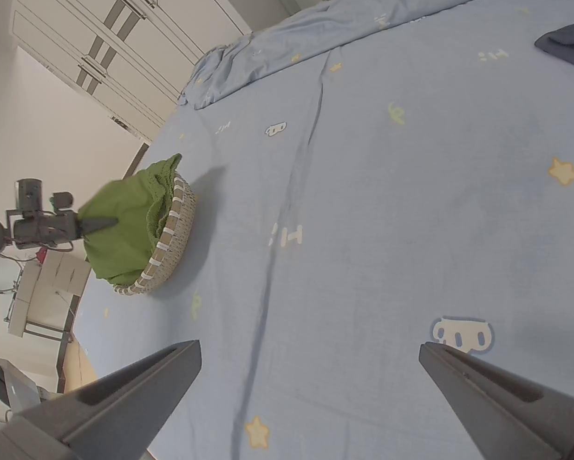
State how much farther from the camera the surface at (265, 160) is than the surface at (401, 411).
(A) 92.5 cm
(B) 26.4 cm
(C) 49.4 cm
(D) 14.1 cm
B
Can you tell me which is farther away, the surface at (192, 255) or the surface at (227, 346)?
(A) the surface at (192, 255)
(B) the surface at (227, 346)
A
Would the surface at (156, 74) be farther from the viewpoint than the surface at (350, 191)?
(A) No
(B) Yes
B
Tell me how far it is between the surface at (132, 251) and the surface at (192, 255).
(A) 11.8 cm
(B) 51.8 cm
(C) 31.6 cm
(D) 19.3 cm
A
